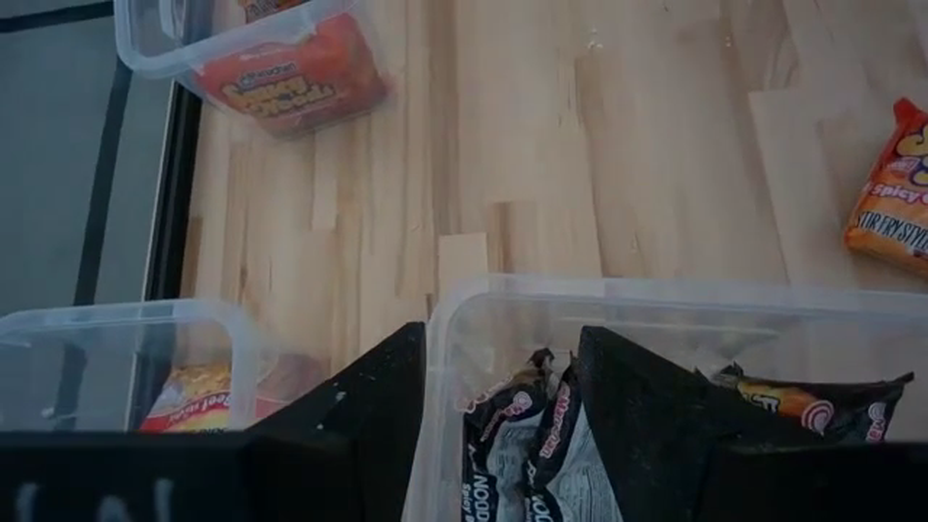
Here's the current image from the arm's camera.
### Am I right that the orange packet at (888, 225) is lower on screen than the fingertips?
no

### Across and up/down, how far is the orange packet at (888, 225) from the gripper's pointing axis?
11.3 in to the right; 1.2 in down

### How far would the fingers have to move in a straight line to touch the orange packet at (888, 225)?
14.3 in

